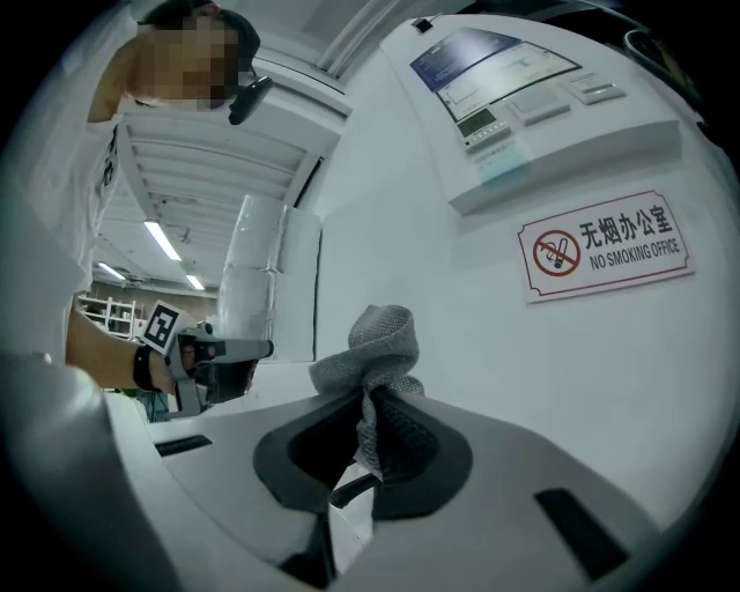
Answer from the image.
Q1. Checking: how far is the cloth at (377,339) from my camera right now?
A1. 10.2 centimetres.

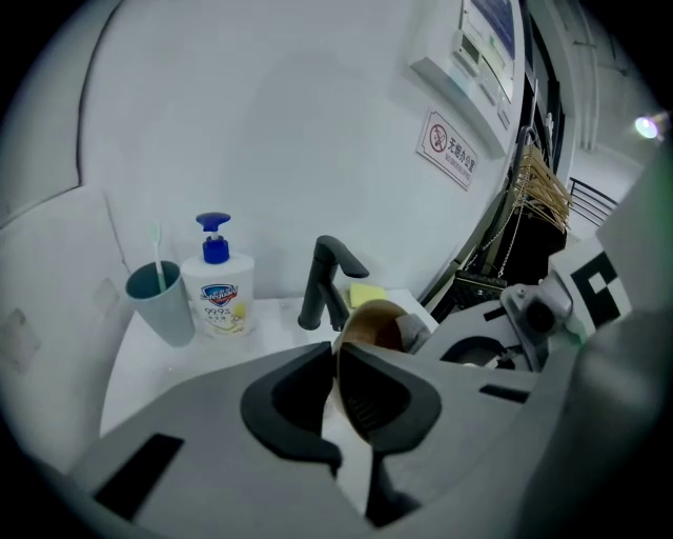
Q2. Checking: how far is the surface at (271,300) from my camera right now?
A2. 31.3 centimetres.

